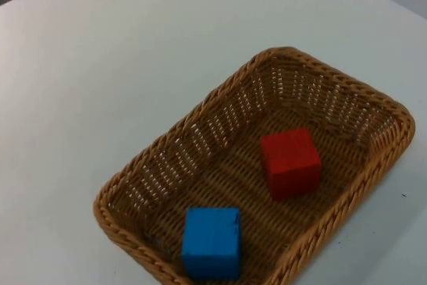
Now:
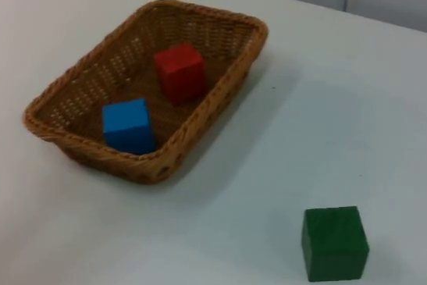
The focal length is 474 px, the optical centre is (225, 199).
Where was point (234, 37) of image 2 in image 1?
[367, 118]
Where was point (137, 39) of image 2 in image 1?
[246, 95]
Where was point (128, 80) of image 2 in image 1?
[226, 144]
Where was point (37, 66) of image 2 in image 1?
[128, 95]
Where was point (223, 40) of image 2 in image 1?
[351, 117]
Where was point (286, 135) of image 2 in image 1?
[407, 278]
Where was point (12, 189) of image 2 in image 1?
[72, 274]
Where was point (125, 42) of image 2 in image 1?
[230, 102]
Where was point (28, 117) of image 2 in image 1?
[100, 207]
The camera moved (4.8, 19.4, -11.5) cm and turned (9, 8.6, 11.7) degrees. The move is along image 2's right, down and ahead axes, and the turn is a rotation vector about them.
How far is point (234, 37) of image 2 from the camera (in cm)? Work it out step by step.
Same point in image 1: (367, 118)
Lens distortion: small
With the camera's turn undone = (367, 118) rotated by (-9, -8.6, -11.7) degrees = (280, 175)
Shift in y = 175 - 37 = 138 px
Pixels from centre = 175 - 199 = -24 px
Depth = (focal length * move down - pixels from centre * move ahead) / shift = (474 * 19.4 - (-24) * (-11.5)) / 138 = (9195.6 - 276) / 138 = 8919.6 / 138 = 64.6 cm
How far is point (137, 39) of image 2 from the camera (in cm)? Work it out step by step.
Same point in image 1: (246, 95)
Lens distortion: small
With the camera's turn undone = (246, 95) rotated by (-9, -8.6, -11.7) degrees = (162, 175)
Shift in y = 175 - 39 = 136 px
Pixels from centre = 175 - 199 = -24 px
Depth = (focal length * move down - pixels from centre * move ahead) / shift = (474 * 19.4 - (-24) * (-11.5)) / 136 = (9195.6 - 276) / 136 = 8919.6 / 136 = 65.6 cm
